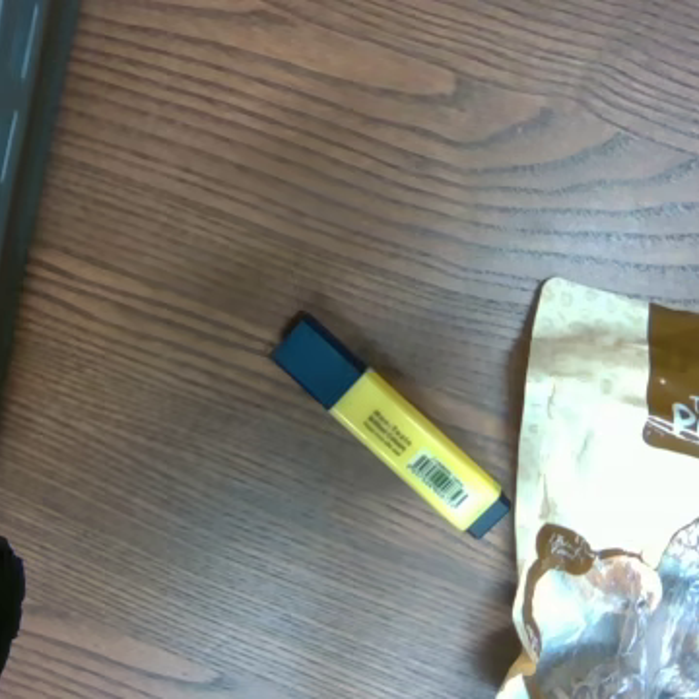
Operator: How much jaw opening does the yellow highlighter require? Measure in inches. Reply in plain English.
Robot: Looks like 0.9 inches.
Operator: What's the overall length of the yellow highlighter? Measure in inches. Reply in plain English.
Robot: I make the yellow highlighter about 4.5 inches.
Operator: what depth is the yellow highlighter at
Measure in inches. Reply in plain English.
Robot: 9.9 inches from the camera.
